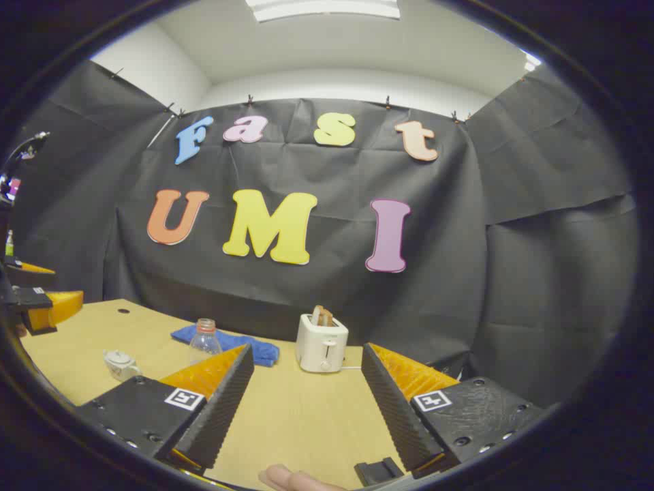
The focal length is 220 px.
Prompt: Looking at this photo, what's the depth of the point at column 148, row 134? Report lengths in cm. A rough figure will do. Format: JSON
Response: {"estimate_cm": 93}

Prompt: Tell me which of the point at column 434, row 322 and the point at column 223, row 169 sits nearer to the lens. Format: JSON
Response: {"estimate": "point at column 434, row 322"}

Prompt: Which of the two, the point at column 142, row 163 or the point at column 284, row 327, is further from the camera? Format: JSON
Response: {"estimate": "point at column 142, row 163"}

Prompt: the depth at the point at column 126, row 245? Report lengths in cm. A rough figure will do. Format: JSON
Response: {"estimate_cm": 81}

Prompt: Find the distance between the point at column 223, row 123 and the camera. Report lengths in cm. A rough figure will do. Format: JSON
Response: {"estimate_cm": 101}

